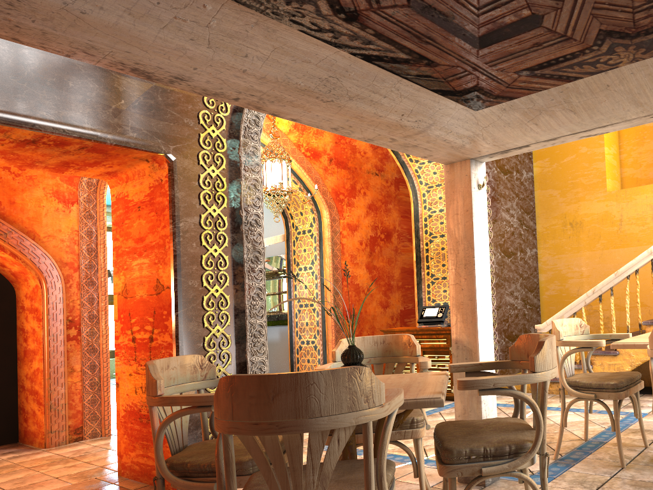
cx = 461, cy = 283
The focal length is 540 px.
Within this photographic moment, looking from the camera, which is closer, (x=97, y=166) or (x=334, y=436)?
(x=334, y=436)

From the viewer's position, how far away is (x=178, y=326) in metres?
4.39

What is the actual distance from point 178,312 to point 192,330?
0.19m

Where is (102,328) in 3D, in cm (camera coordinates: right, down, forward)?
(-439, 55, 674)

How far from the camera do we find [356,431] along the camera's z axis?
3450 millimetres

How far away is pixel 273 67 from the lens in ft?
8.00

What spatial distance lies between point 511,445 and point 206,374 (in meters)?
1.91

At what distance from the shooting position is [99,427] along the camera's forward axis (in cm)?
669

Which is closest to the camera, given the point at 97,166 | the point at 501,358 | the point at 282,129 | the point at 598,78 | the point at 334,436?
the point at 334,436

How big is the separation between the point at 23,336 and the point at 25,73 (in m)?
4.31

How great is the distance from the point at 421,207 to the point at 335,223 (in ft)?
7.39

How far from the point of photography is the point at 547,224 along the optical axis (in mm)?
9513

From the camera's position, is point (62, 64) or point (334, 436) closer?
point (334, 436)

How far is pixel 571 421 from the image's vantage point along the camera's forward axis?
19.6 feet

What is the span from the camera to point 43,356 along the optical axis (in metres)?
6.28

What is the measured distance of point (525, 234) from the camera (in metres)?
9.27

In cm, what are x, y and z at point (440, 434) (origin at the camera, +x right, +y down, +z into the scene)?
(-8, 82, 295)

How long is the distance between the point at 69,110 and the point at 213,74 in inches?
86.6

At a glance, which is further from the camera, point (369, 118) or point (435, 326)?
point (435, 326)

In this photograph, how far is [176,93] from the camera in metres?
4.47

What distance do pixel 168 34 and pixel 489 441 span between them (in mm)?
2295

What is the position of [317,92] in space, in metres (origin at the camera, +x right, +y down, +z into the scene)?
(-0.71, -0.95, 2.70)

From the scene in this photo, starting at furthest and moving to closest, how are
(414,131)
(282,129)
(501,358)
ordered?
(282,129) > (501,358) > (414,131)
